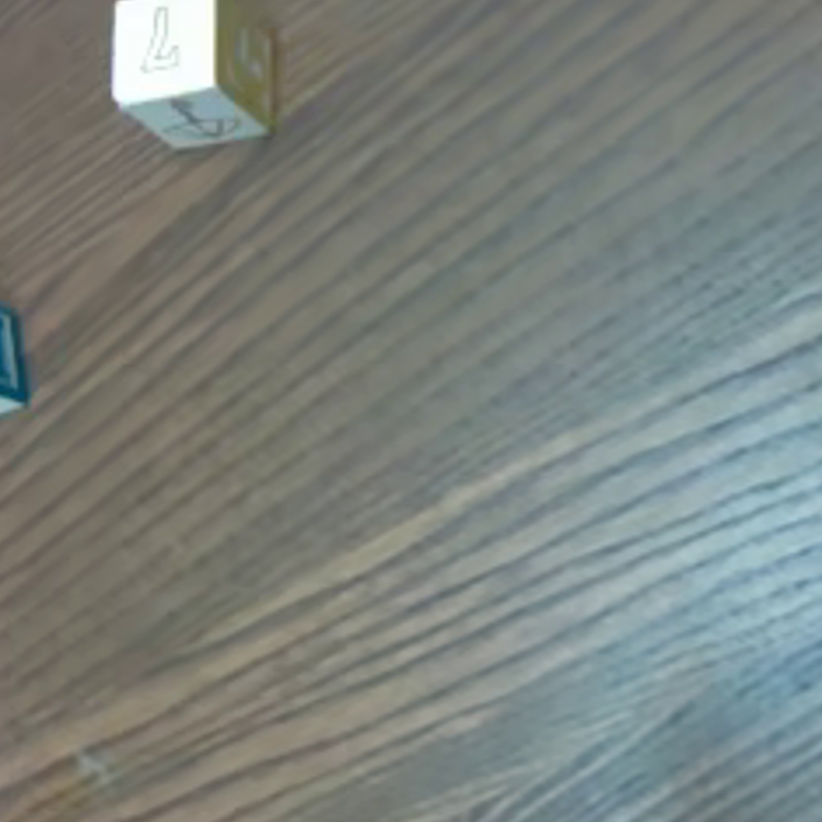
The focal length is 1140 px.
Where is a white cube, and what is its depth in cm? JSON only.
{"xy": [194, 43], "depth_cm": 29.1}
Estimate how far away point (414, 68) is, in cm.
30.7
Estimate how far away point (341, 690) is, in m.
0.29
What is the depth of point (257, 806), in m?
0.29
